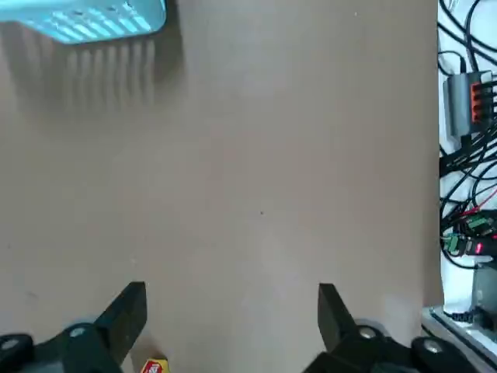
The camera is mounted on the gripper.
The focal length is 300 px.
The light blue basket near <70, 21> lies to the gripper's left.
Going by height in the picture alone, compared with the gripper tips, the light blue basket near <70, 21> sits higher.
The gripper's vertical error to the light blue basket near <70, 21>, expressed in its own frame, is 216 mm up.
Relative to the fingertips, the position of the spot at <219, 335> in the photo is lower.
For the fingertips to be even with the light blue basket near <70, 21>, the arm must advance 205 mm.
